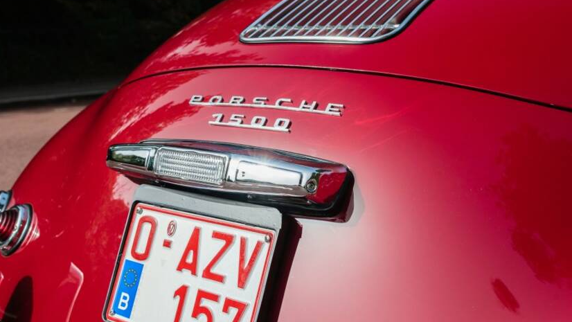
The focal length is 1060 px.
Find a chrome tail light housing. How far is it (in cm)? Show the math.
Location: (237, 172)
Edges: (108, 154), (349, 189)
Span in the image = sqrt((349 - 108)^2 + (189 - 154)^2) = 244 px
Physical span ≈ 27.8 cm
Distance = focal length * physical span / span in the image = 1060 * 27.8 / 244 = 120.8 cm
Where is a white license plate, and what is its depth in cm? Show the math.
Location: (191, 282)
Edges: (122, 248), (257, 314)
Span in the image = sqrt((257 - 122)^2 + (314 - 248)^2) = 150 px
Physical span ≈ 17.7 cm
Distance = focal length * physical span / span in the image = 1060 * 17.7 / 150 = 125.1 cm
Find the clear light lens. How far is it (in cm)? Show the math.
Location: (190, 165)
Edges: (154, 160), (225, 171)
Span in the image = sqrt((225 - 154)^2 + (171 - 160)^2) = 72 px
Physical span ≈ 8.5 cm
Distance = focal length * physical span / span in the image = 1060 * 8.5 / 72 = 125.1 cm
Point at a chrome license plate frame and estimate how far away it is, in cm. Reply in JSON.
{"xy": [147, 314], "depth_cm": 128.5}
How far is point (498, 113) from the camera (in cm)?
114.0
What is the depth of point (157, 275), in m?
1.281
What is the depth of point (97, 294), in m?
1.361
